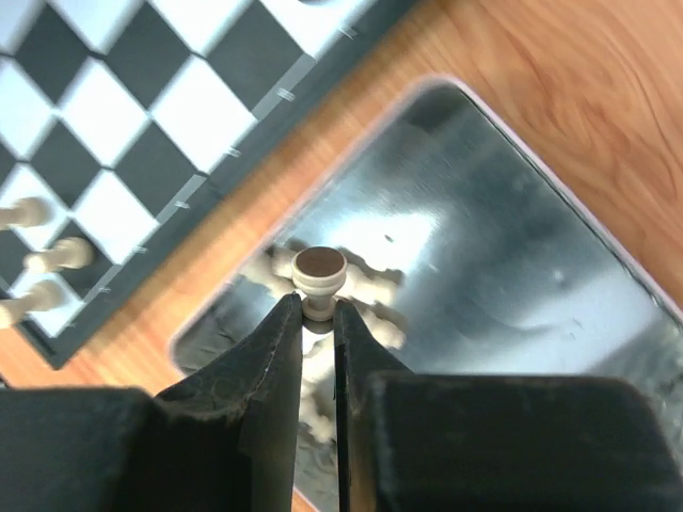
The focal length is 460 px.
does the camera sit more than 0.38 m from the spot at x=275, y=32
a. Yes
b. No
b

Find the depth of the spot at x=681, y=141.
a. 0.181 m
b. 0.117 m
a

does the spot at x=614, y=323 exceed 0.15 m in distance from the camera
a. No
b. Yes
b

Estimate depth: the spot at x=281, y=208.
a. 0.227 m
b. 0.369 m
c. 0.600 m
a

